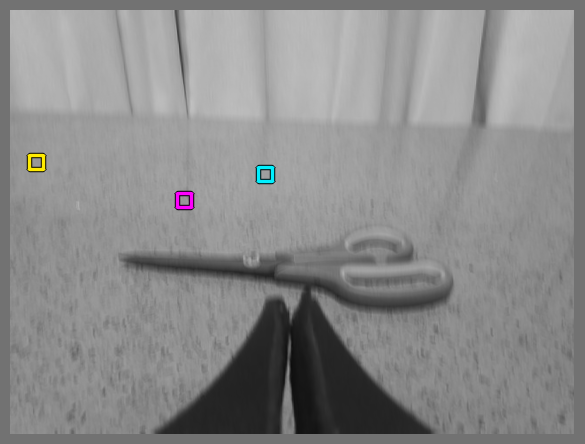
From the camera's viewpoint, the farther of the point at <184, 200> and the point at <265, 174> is the point at <265, 174>.
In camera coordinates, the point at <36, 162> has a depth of 0.41 m.
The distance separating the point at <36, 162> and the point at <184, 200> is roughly 0.17 m.
